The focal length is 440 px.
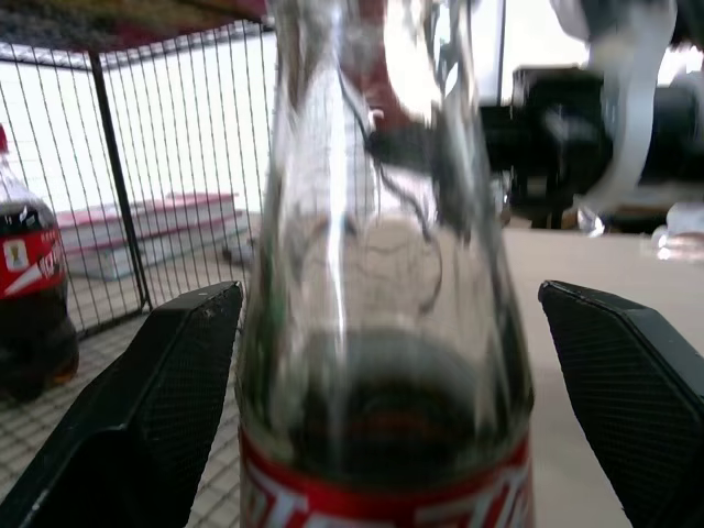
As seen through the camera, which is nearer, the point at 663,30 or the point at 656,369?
the point at 656,369

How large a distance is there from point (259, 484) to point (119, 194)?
36.9cm

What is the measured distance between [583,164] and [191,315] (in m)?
0.162

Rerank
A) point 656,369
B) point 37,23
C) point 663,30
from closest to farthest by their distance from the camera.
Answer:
1. point 656,369
2. point 663,30
3. point 37,23

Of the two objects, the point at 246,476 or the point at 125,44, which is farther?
the point at 125,44

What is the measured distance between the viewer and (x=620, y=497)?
2.67 inches

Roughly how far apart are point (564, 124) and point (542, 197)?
1.21 inches

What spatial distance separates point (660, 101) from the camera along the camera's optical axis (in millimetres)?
167

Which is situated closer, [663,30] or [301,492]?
[301,492]

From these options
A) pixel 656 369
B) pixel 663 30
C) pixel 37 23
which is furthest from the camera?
pixel 37 23

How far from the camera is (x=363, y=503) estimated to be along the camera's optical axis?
6.3 centimetres

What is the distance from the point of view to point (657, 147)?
170 mm

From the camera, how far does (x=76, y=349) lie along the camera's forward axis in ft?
0.921

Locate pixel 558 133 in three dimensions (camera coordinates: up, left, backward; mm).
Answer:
(52, -80, -169)

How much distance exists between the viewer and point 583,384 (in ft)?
0.261

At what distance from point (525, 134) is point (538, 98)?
1.4 cm

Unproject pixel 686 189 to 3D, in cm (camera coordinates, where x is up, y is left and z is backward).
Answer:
(3.2, -14.1, -18.2)

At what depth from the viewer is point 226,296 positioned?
0.287 ft

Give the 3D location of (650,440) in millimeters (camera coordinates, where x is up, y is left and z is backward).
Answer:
(-26, -43, -62)

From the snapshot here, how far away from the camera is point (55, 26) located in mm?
228

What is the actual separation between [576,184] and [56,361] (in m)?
0.305

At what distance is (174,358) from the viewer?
0.212 feet

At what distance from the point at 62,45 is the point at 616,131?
31.0cm
